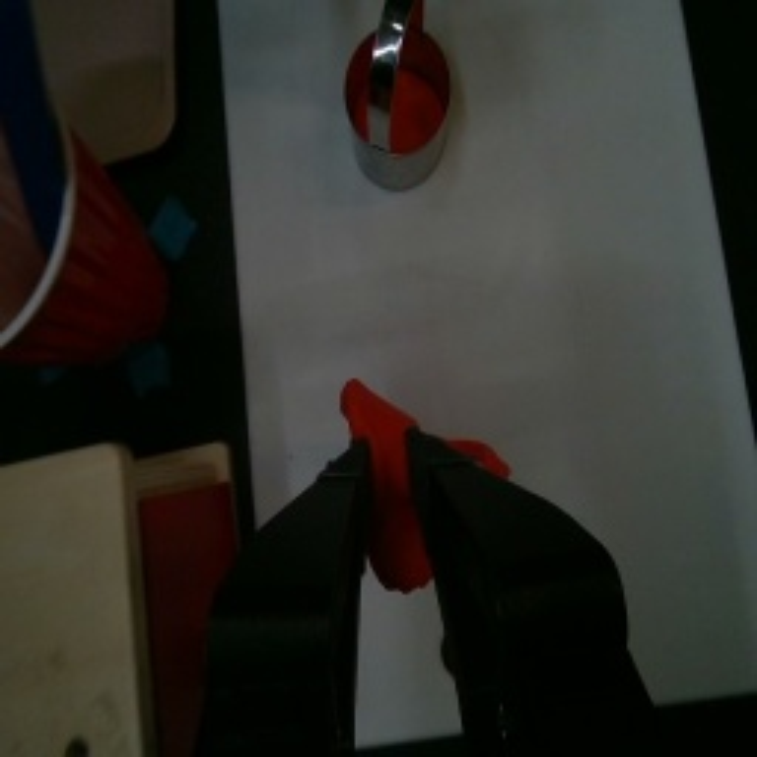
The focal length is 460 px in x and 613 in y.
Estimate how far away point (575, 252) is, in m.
0.281
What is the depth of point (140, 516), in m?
0.189
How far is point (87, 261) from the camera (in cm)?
21.0
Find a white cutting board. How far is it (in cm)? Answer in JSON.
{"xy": [557, 297], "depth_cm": 28.0}
